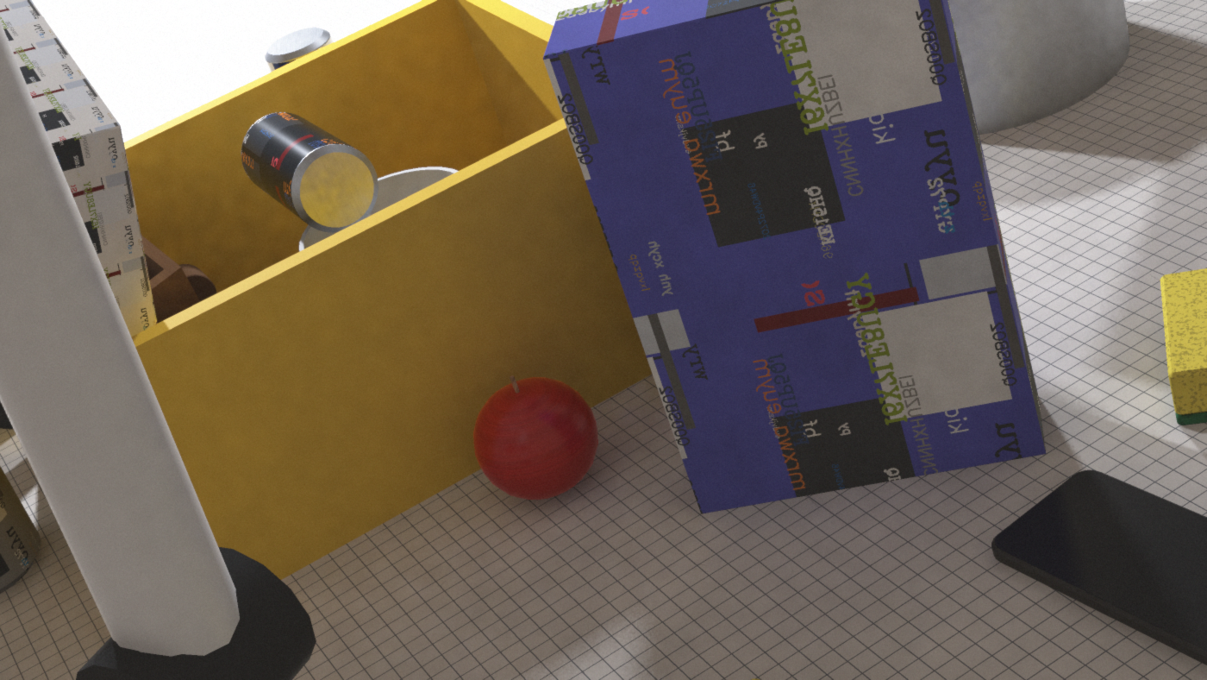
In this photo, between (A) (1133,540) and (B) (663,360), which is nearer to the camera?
(A) (1133,540)

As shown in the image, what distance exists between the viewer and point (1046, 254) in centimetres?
114.1

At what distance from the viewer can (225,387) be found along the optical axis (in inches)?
40.91

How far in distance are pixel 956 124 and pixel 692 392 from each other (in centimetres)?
19.8

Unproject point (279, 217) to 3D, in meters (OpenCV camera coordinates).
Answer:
(-0.223, -0.085, 1.328)

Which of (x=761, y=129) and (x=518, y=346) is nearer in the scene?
(x=761, y=129)

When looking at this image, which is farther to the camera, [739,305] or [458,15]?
[458,15]

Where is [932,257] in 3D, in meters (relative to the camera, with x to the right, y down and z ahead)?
(0.158, -0.040, 0.926)

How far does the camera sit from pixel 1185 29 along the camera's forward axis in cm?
132.9

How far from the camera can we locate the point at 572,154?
108.5cm

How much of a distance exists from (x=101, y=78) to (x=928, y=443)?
123.0 cm

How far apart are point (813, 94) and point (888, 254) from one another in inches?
3.62

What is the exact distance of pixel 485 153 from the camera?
54.40 inches

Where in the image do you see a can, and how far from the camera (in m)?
(309, 172), 1.122 m

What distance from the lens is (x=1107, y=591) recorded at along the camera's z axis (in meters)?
0.87

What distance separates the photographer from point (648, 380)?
1.16m

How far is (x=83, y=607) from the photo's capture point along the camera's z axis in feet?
3.72

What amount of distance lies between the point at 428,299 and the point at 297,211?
0.11 metres
